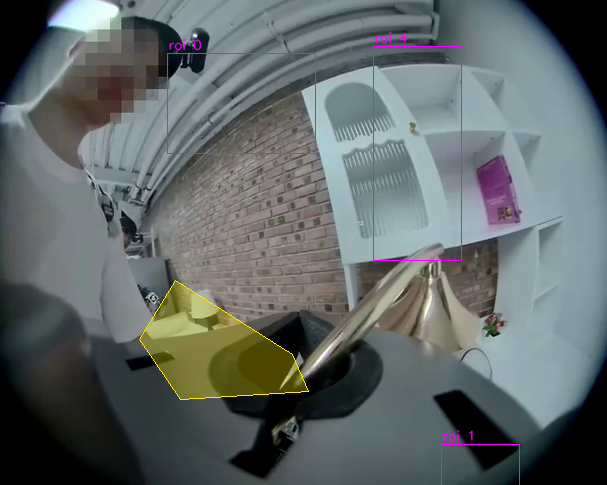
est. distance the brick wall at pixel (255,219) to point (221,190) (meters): 0.463
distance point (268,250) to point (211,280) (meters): 0.732
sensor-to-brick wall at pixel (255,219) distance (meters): 0.907
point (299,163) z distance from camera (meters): 0.772
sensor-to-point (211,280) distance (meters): 1.141
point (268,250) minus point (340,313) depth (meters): 0.159
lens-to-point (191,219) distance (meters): 1.254
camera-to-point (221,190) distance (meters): 1.043
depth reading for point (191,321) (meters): 1.143
